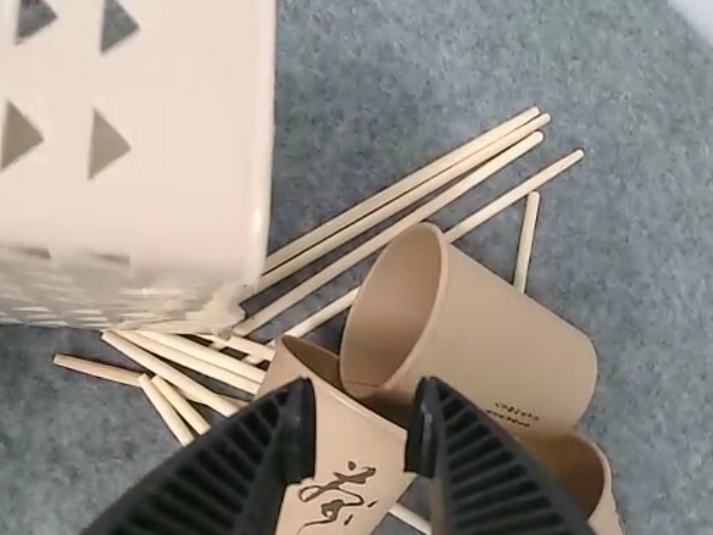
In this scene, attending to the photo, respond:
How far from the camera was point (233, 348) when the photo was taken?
0.281 meters

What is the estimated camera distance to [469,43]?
321 mm

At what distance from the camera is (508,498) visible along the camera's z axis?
3.80 inches

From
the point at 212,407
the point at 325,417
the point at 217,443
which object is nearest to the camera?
the point at 217,443

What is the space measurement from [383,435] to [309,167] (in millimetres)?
137

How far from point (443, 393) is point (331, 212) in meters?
0.181

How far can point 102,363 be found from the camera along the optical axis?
26.8 centimetres

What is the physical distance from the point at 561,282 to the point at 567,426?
85 mm

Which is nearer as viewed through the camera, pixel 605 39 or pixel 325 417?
pixel 325 417

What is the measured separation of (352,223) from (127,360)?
11.5 centimetres

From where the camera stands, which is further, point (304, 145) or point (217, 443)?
point (304, 145)

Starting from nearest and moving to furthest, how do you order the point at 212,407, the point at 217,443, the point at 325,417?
the point at 217,443 < the point at 325,417 < the point at 212,407

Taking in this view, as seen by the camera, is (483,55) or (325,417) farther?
(483,55)

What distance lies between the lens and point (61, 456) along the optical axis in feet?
0.865

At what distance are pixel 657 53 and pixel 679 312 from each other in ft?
0.440

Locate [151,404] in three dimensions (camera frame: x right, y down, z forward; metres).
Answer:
(-0.087, 0.058, 0.273)

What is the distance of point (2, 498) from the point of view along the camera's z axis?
0.845ft

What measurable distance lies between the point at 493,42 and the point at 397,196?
3.58 inches

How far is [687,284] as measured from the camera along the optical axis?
34.5 cm

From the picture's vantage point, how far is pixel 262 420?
0.386ft

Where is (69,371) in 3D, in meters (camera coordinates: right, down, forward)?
(-0.118, 0.043, 0.266)

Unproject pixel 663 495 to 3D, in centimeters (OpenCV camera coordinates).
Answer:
(15.7, 11.6, 33.5)

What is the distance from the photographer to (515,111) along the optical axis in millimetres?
325
